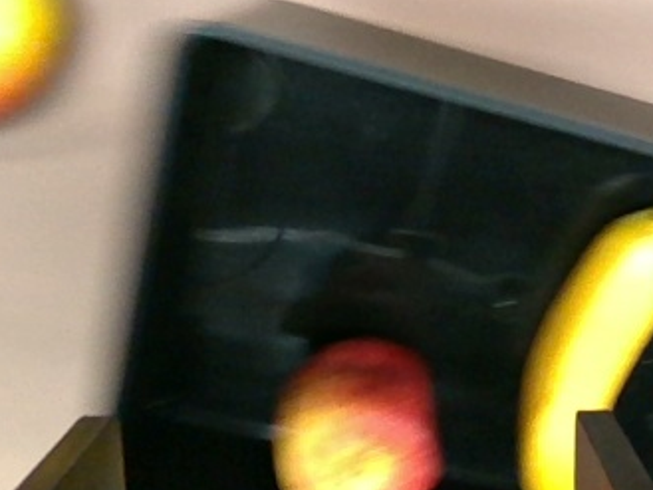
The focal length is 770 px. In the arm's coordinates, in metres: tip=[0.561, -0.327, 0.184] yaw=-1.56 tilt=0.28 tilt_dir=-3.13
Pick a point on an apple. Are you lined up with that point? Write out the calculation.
Apple: at (358, 457)
Where the gripper would land: (376, 128)
Gap right in the picture ≈ -0.009 m
Gap up in the picture ≈ -0.129 m
Picture right, in the arm's axes = (cos(yaw), sin(yaw)) = (cos(-1.56), sin(-1.56)) = (0.011, -1.000)
Picture up, in the arm's axes = (-sin(yaw), cos(yaw)) = (1.000, 0.011)
Move = gap right * picture right + gap up * picture up = -0.009 * (0.011, -1.000) + (-0.129) * (1.000, 0.011) = (-0.129, 0.008) m
Target = tip + move = (0.561, -0.327) + (-0.129, 0.008) = (0.432, -0.319) m
Length of the move = sqrt((-0.129)^2 + 0.008^2) = 0.129 m
Lined up (within 0.02 m)? 0.129 >= 0.02, so no
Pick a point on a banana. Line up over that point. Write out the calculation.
Banana: at (622, 288)
Where the gripper would land: (376, 128)
Gap right in the picture ≈ 0.104 m
Gap up in the picture ≈ -0.063 m
Picture right, in the arm's axes = (cos(yaw), sin(yaw)) = (cos(-1.56), sin(-1.56)) = (0.011, -1.000)
Picture up, in the arm's axes = (-sin(yaw), cos(yaw)) = (1.000, 0.011)
Move = gap right * picture right + gap up * picture up = 0.104 * (0.011, -1.000) + (-0.063) * (1.000, 0.011) = (-0.062, -0.105) m
Target = tip + move = (0.561, -0.327) + (-0.062, -0.105) = (0.499, -0.432) m
Length of the move = sqrt((-0.062)^2 + (-0.105)^2) = 0.122 m
Already lined up (within 0.02 m)? 0.122 >= 0.02, so no
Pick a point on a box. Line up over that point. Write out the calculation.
Box: at (366, 181)
Where the gripper would land: (376, 128)
Gap right in the picture ≈ -0.005 m
Gap up in the picture ≈ -0.026 m
Picture right, in the arm's axes = (cos(yaw), sin(yaw)) = (cos(-1.56), sin(-1.56)) = (0.011, -1.000)
Picture up, in the arm's axes = (-sin(yaw), cos(yaw)) = (1.000, 0.011)
Move = gap right * picture right + gap up * picture up = -0.005 * (0.011, -1.000) + (-0.026) * (1.000, 0.011) = (-0.026, 0.005) m
Target = tip + move = (0.561, -0.327) + (-0.026, 0.005) = (0.535, -0.322) m
Length of the move = sqrt((-0.026)^2 + 0.005^2) = 0.026 m
Already lined up (within 0.02 m)? 0.026 >= 0.02, so no
